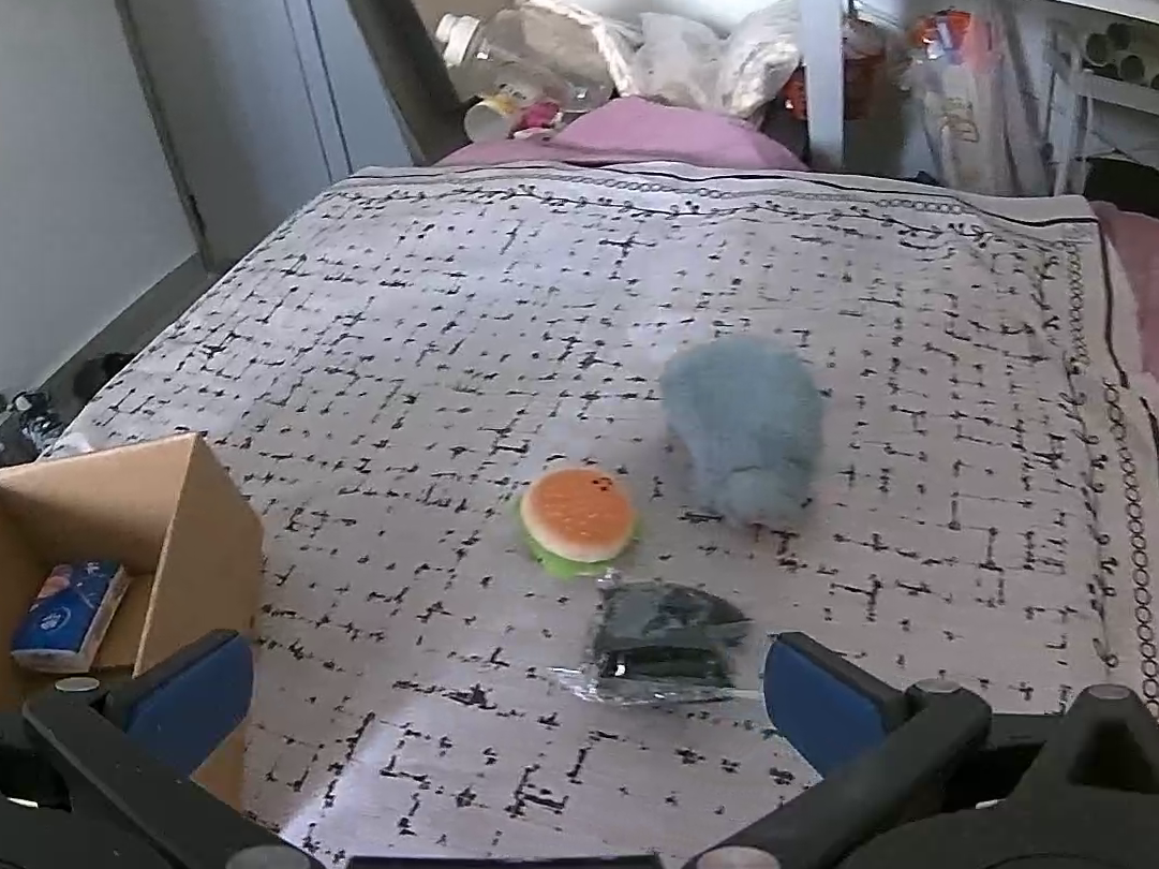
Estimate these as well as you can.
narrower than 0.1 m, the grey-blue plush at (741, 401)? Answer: Yes.
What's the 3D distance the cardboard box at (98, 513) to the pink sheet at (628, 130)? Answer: 0.653 m.
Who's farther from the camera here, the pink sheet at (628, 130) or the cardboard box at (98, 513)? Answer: The pink sheet.
